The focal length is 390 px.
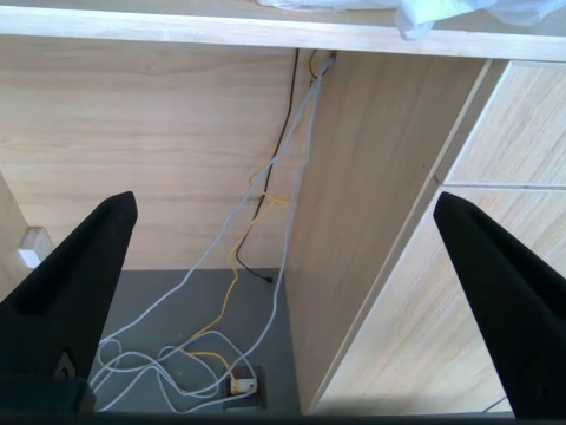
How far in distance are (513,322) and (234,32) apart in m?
0.260

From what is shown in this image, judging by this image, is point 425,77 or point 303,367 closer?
point 425,77

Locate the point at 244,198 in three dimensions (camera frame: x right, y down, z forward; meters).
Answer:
(-0.100, -0.031, 0.993)

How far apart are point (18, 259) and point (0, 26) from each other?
0.856 m

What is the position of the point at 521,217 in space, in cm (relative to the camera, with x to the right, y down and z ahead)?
(25.3, 0.6, 43.0)

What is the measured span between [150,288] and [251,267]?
0.306 meters

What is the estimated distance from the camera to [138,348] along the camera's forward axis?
1002mm

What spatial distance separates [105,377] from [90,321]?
1055mm

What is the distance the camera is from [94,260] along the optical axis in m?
0.095

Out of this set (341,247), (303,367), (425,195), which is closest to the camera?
(425,195)

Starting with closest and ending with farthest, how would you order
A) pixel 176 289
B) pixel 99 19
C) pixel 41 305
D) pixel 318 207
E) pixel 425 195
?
pixel 41 305 < pixel 99 19 < pixel 425 195 < pixel 318 207 < pixel 176 289

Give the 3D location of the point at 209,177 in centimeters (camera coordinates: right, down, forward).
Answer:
(-18.2, -8.2, 94.6)

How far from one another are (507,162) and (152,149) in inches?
28.15

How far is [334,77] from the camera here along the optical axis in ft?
2.314

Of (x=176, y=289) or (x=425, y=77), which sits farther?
(x=176, y=289)

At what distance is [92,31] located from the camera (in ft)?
0.877

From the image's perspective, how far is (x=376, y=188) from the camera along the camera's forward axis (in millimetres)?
529

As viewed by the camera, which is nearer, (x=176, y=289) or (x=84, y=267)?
(x=84, y=267)

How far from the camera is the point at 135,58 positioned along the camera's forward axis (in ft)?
2.388

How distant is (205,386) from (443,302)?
27.02 inches

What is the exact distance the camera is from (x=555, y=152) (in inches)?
14.71

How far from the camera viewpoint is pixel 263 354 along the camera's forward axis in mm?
1041

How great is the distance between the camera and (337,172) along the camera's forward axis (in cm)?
68.6
